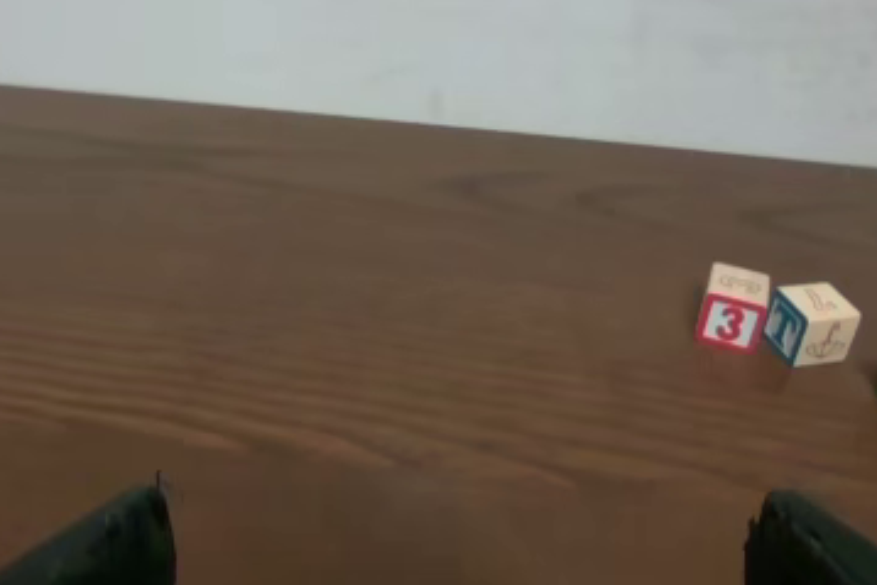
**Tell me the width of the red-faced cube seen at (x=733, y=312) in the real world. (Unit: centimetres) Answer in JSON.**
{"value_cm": 2.9}

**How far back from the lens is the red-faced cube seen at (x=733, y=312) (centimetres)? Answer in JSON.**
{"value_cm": 39.1}

